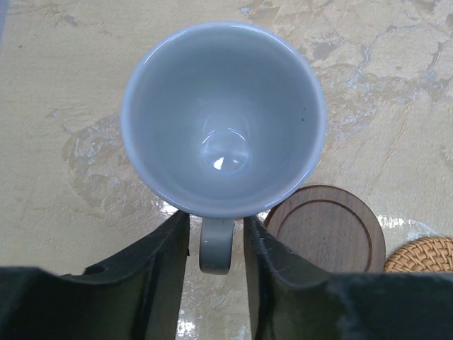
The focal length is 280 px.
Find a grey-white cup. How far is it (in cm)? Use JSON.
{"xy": [224, 106], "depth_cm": 14.6}
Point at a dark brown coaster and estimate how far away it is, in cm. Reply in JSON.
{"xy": [323, 222], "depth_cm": 20.2}
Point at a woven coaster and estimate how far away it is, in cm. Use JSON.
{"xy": [427, 254], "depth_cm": 19.7}
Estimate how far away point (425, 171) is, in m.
0.214
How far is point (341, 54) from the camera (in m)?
0.230
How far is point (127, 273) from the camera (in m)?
0.068
